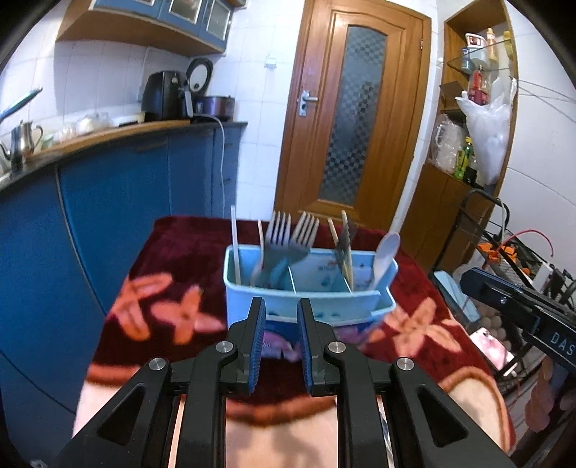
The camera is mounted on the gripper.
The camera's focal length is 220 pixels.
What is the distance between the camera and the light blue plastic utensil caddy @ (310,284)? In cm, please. 26 centimeters.
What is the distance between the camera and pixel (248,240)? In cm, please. 44 centimeters.
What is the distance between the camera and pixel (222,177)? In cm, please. 126 centimeters.
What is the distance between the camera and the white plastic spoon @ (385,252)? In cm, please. 24 centimeters.
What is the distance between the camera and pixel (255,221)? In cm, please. 51 centimeters.
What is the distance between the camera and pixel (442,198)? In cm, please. 87 centimeters.
